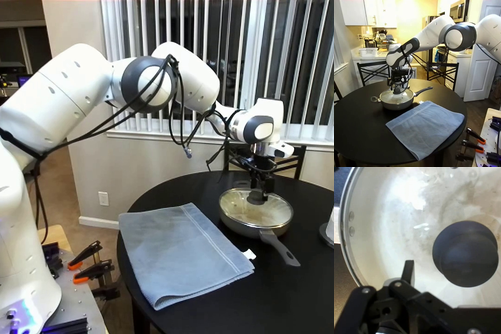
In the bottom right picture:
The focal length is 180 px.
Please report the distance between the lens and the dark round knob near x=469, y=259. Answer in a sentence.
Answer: By my estimate, the dark round knob near x=469, y=259 is 16.1 centimetres from the camera.
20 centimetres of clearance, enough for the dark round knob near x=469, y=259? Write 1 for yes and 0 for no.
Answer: 1
